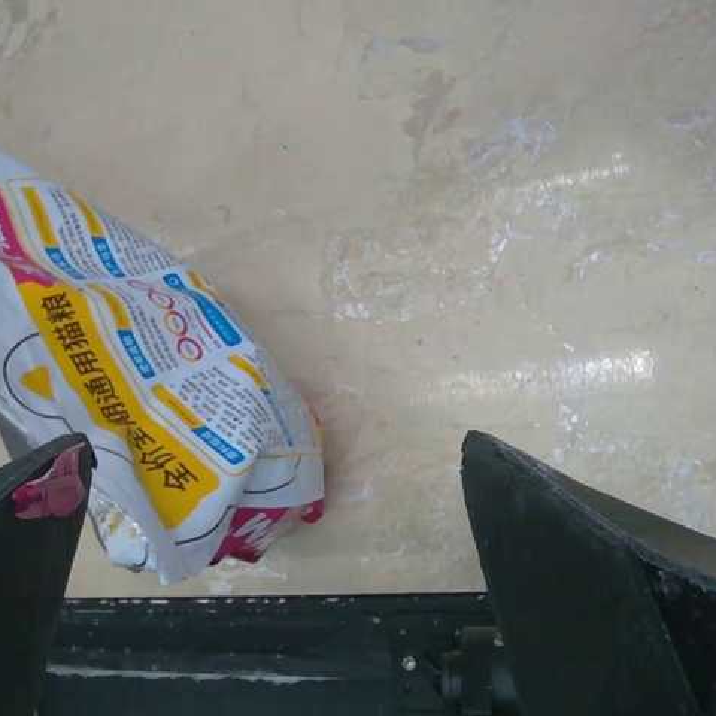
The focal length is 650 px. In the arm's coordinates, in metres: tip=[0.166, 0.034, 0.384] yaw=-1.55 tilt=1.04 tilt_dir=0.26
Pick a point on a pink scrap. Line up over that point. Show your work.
Pink scrap: at (55, 490)
Going straight down, the gripper lands at: (456, 482)
Error right in the image ≈ -0.028 m
Error up in the image ≈ -0.002 m
Image right, in the arm's axes = (cos(yaw), sin(yaw)) = (cos(-1.55), sin(-1.55)) = (0.021, -1.000)
Image up, in the arm's axes = (-sin(yaw), cos(yaw)) = (1.000, 0.021)
Move = error right × image right + error up × image up = -0.028 × (0.021, -1.000) + (-0.002) × (1.000, 0.021) = (-0.003, 0.028) m
Target = tip + move = (0.166, 0.034) + (-0.003, 0.028) = (0.163, 0.062) m
Length of the move = √((-0.003)² + 0.028²) = 0.028 m
Lined up to begin with (within 0.02 m)? 0.028 ≥ 0.02, so no
